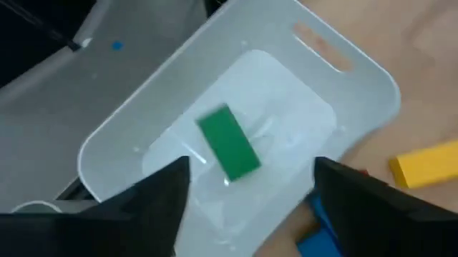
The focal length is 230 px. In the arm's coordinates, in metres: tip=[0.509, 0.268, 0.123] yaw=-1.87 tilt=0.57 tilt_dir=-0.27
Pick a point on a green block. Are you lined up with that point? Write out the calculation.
Green block: at (237, 158)
Where the gripper would land: (244, 176)
Gap right in the picture ≈ -0.006 m
Gap up in the picture ≈ 0.017 m
Picture right, in the arm's axes = (cos(yaw), sin(yaw)) = (cos(-1.87), sin(-1.87)) = (-0.295, -0.956)
Picture up, in the arm's axes = (-sin(yaw), cos(yaw)) = (0.956, -0.295)
Move = gap right × picture right + gap up × picture up = -0.006 × (-0.295, -0.956) + 0.017 × (0.956, -0.295) = (0.018, 0.001) m
New position = tip + move = (0.509, 0.268) + (0.018, 0.001) = (0.527, 0.269) m
Distance to move = √(0.018² + 0.001²) = 0.018 m
Lined up (within 0.02 m)? 0.018 < 0.02, so yes
